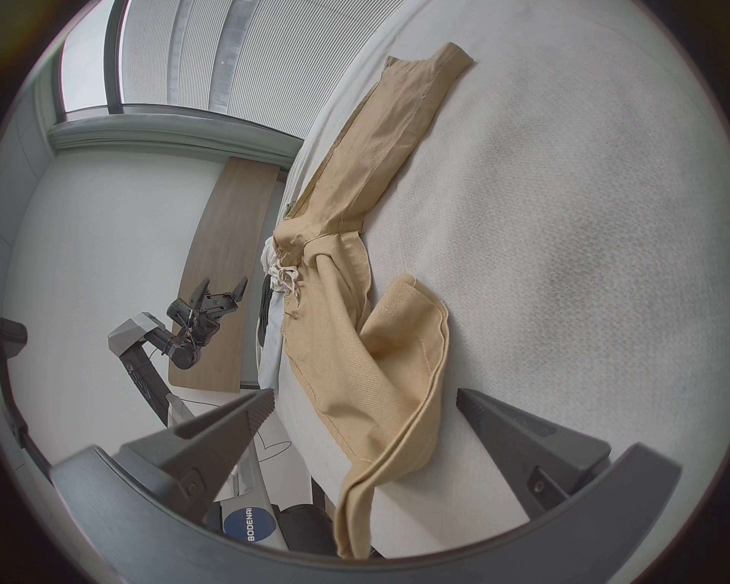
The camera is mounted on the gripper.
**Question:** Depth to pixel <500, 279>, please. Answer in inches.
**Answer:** From the viewpoint of this photo, pixel <500, 279> is 3.0 inches away.

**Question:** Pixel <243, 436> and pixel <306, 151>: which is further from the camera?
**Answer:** Of pixel <243, 436> and pixel <306, 151>, the one farther from the camera is pixel <306, 151>.

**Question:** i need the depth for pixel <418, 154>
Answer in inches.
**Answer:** Pixel <418, 154> is at a depth of 5.3 inches.

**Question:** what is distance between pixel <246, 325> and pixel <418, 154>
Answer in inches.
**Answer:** Straight-line distance, pixel <246, 325> to pixel <418, 154>: 42.5 inches.

